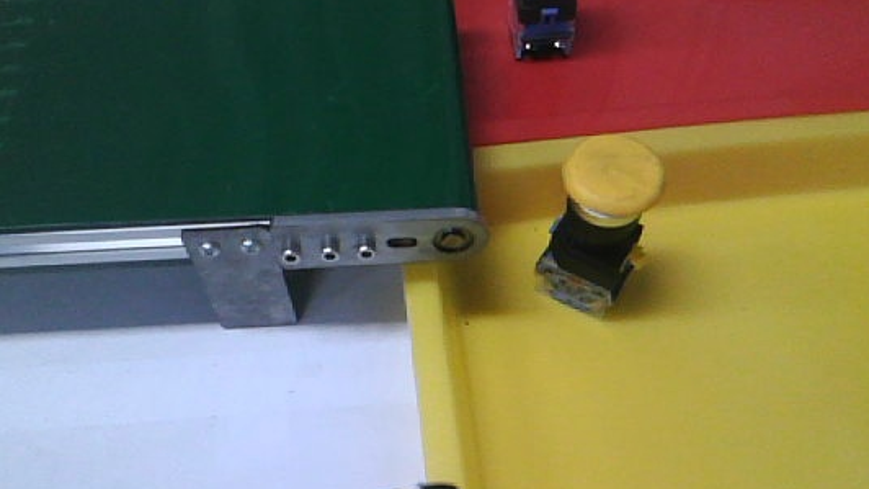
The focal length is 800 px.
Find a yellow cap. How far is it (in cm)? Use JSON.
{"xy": [614, 175], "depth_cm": 29.5}
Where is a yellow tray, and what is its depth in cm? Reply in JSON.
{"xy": [698, 466], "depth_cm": 31.8}
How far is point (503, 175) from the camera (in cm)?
36.4
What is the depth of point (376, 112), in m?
0.326
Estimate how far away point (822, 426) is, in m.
0.325
